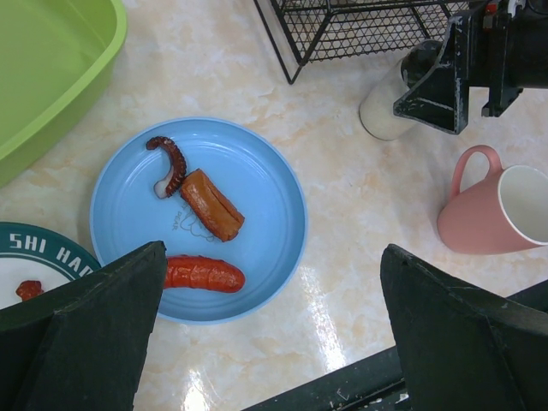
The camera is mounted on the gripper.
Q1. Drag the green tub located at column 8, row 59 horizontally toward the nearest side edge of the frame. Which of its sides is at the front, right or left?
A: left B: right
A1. A

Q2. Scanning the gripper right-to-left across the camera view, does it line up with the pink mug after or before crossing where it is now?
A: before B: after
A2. A

